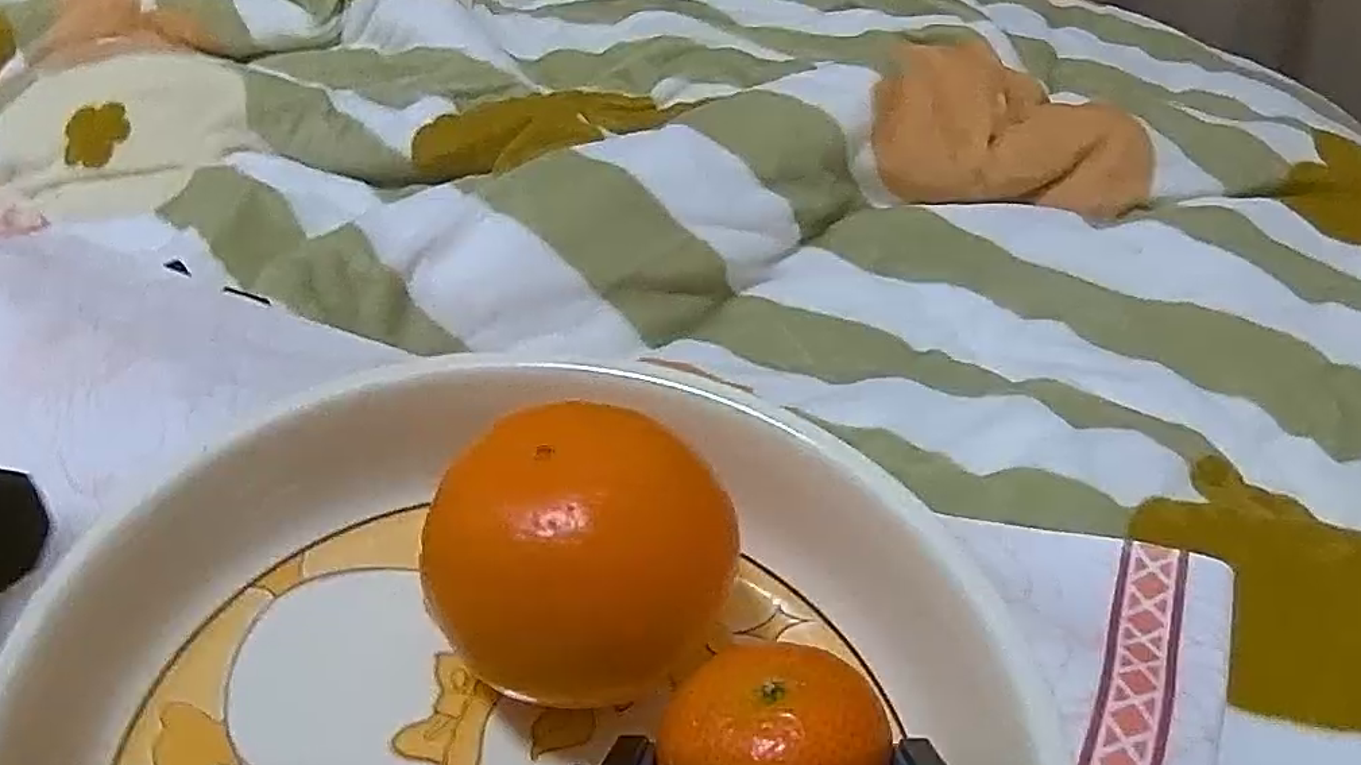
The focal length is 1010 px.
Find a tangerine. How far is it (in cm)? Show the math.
Pixel: (576, 529)
Endpoints: (468, 663), (687, 445)
Apparent span = √((687 − 468)² + (663 − 445)²) = 309 px
Physical span ≈ 5.6 cm
Distance from the camera = focal length × physical span / apparent span = 1010 × 5.6 / 309 = 18.3 cm
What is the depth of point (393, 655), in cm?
19.8
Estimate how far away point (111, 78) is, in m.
0.67
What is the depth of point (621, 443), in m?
0.18
